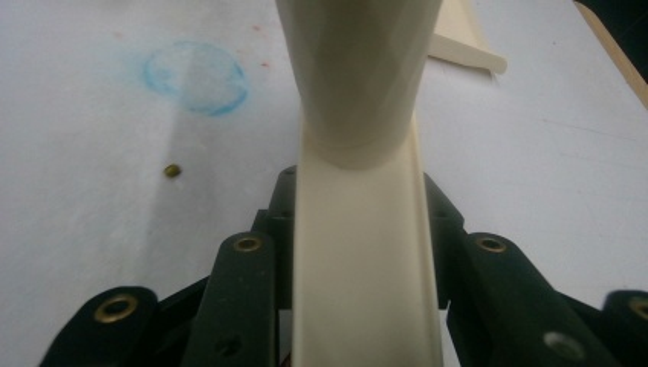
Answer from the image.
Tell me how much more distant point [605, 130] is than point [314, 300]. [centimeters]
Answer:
Roughly 19.8 cm.
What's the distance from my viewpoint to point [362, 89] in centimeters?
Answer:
Roughly 6.6 cm.
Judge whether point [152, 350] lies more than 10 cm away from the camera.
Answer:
No.
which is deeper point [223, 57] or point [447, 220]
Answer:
Point [223, 57].
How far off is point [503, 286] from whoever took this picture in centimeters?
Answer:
Roughly 6.0 cm.
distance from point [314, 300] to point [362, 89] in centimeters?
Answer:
Roughly 4.4 cm.
